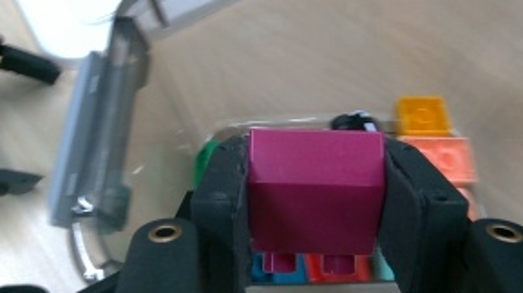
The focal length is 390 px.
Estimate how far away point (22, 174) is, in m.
0.26
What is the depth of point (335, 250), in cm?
10.6
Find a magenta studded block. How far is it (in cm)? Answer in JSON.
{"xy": [317, 169], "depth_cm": 9.5}
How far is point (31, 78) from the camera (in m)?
0.33
